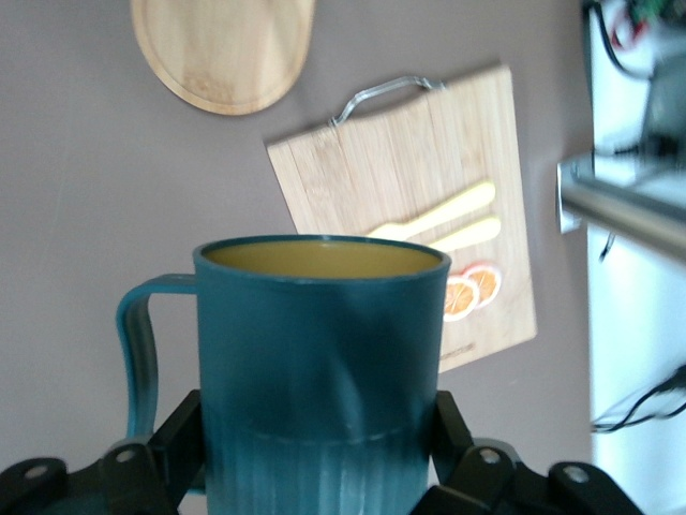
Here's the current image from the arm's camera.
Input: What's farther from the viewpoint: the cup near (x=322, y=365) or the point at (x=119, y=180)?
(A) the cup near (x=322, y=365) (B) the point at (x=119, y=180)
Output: (B) the point at (x=119, y=180)
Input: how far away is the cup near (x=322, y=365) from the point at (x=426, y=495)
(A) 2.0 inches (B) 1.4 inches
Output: (B) 1.4 inches
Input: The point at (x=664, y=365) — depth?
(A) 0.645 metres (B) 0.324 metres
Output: (A) 0.645 metres
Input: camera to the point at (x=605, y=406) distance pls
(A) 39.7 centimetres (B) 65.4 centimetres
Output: (B) 65.4 centimetres
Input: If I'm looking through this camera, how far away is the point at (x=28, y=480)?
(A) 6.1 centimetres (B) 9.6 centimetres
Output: (B) 9.6 centimetres
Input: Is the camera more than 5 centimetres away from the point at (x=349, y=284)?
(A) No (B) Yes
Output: (B) Yes
